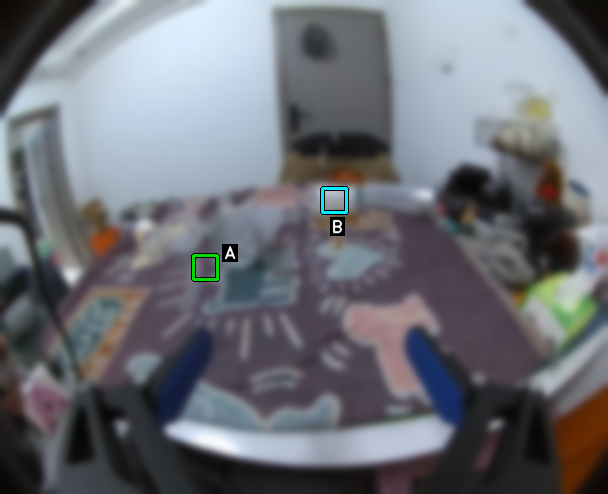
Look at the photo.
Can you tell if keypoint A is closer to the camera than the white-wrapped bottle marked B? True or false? true
